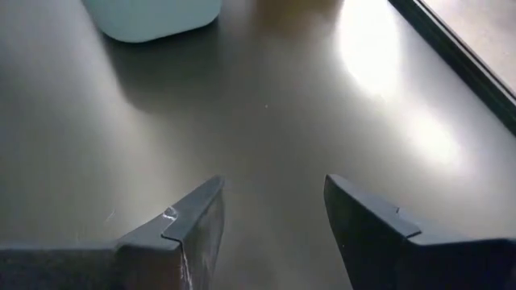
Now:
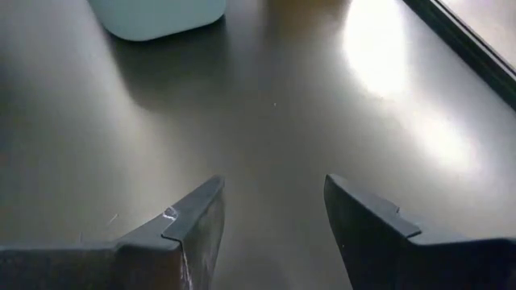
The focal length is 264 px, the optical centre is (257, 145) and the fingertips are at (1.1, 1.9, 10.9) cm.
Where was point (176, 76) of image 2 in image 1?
[170, 78]
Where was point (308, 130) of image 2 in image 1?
[302, 131]
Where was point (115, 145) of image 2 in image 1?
[110, 145]
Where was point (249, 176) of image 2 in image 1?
[243, 176]
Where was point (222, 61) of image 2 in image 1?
[216, 63]
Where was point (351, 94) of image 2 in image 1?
[345, 96]
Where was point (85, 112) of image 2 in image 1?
[79, 112]
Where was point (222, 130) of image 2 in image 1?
[216, 130]
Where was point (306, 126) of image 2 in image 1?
[301, 127]
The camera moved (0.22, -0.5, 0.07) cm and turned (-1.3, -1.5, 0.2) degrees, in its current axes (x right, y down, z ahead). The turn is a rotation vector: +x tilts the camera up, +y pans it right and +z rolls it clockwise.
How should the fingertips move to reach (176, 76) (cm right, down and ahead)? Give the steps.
Match in image 1: (170, 78)
Lens distortion: small
With the camera's turn undone = (170, 78) rotated by (1.3, 1.5, -0.2) degrees = (177, 72)
Shift in y = 72 - 76 = -4 px, too small to triangulate
Depth ~ 30.1 cm
Right of the camera = (x - centre x) * depth / focal length = (176 - 257) * 30.1 / 264 = -9.2 cm
Down from the camera = (y - centre y) * depth / focal length = (76 - 145) * 30.1 / 264 = -7.9 cm
Offset = (right, down, depth) - fingertips = (-9.2, -7.9, 30.1) - (1.1, 1.9, 10.9) = (-10.3, -9.8, 19.2) cm
Would closing now pinch that exact spot? no
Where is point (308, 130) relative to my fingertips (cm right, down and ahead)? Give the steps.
Match in image 1: (302, 131)
Lens distortion: small
With the camera's turn undone = (302, 131) rotated by (1.3, 1.5, -0.2) degrees = (309, 125)
Shift in y = 125 - 130 = -5 px, too small to triangulate
Depth ~ 29.0 cm
Right of the camera = (x - centre x) * depth / focal length = (308 - 257) * 29.0 / 264 = 5.6 cm
Down from the camera = (y - centre y) * depth / focal length = (130 - 145) * 29.0 / 264 = -1.6 cm
Offset = (right, down, depth) - fingertips = (5.6, -1.6, 29.0) - (1.1, 1.9, 10.9) = (4.5, -3.5, 18.1) cm
Would closing now pinch that exact spot? no
